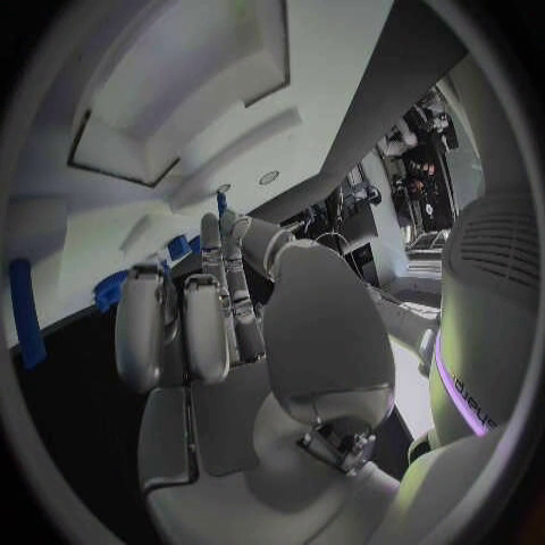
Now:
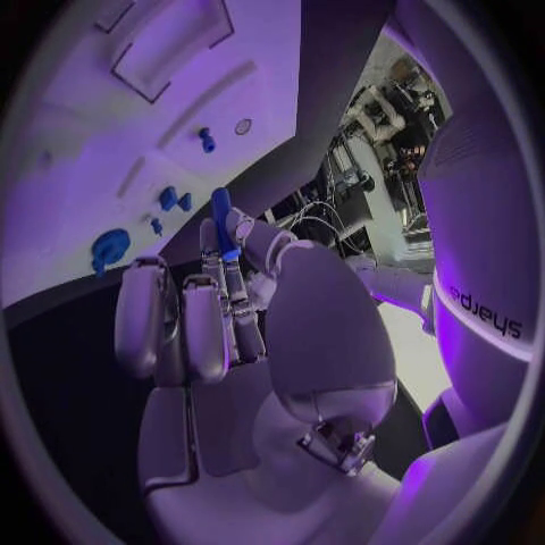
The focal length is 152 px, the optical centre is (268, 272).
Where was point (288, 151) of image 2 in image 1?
[308, 185]
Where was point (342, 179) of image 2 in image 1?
[351, 193]
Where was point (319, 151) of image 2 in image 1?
[338, 179]
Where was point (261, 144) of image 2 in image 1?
[283, 185]
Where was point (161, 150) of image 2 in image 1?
[169, 209]
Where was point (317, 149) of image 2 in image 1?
[337, 178]
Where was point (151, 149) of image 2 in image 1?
[156, 208]
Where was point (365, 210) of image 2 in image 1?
[371, 226]
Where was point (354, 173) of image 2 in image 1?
[364, 188]
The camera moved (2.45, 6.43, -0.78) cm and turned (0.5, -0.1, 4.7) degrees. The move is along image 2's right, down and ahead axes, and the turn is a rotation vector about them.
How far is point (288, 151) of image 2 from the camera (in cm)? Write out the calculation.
Same point in image 1: (308, 185)
Lens distortion: too large to triangulate
Estimated depth ≈ 28.2 cm
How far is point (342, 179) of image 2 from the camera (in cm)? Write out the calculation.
Same point in image 1: (351, 193)
Lens distortion: too large to triangulate
Estimated depth ≈ 132.6 cm
